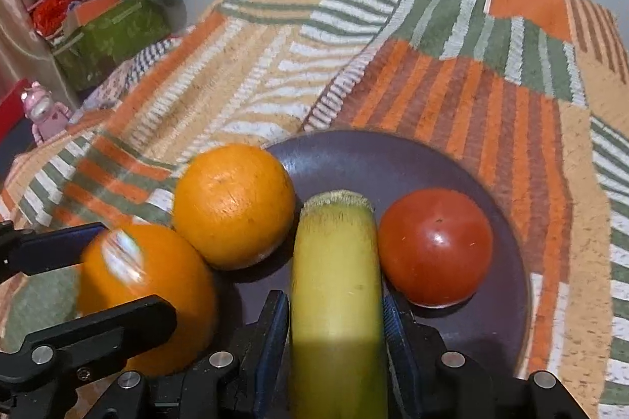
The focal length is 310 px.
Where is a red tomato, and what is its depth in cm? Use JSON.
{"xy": [434, 233], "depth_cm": 11.0}
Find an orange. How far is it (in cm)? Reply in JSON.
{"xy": [234, 197], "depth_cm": 13.1}
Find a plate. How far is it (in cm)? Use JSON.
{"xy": [377, 165], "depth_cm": 17.2}
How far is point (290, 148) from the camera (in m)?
0.186
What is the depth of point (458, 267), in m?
0.107
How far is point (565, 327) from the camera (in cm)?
11.8
